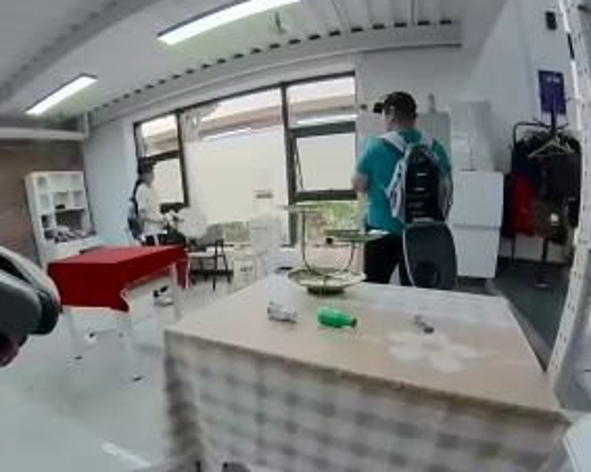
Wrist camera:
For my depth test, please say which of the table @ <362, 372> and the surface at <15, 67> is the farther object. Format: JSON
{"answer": "surface at <15, 67>"}
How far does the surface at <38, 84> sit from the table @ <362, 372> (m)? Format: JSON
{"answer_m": 4.70}
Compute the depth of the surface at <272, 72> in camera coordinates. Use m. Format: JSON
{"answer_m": 4.01}
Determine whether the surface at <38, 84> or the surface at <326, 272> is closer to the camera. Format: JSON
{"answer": "surface at <326, 272>"}
